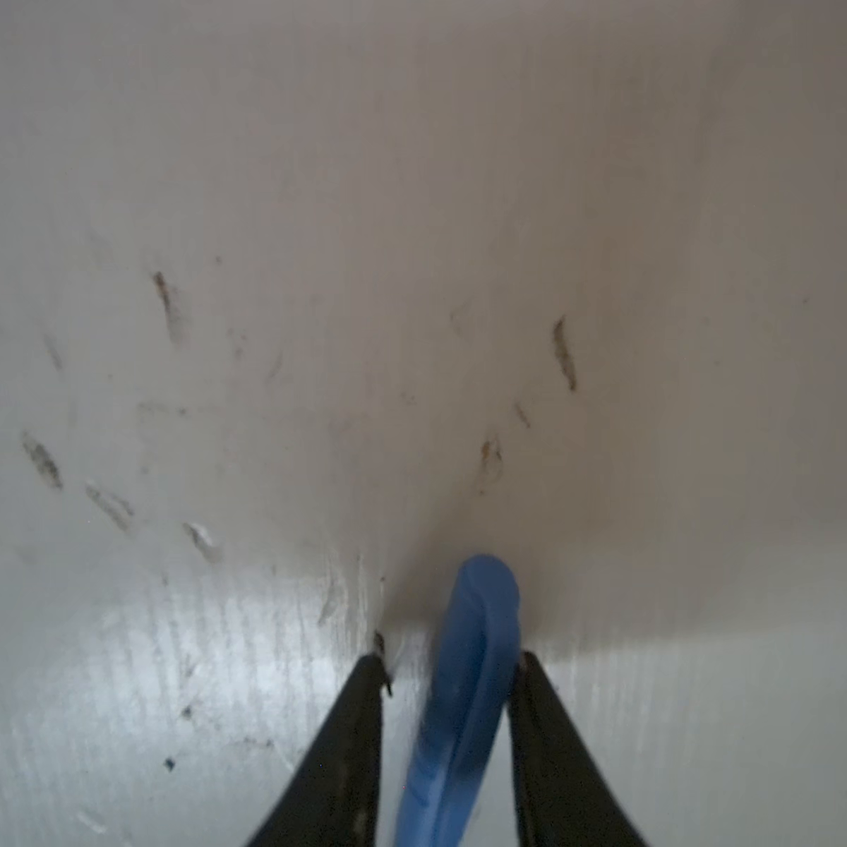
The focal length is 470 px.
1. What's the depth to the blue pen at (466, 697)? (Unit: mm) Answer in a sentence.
Its depth is about 89 millimetres.
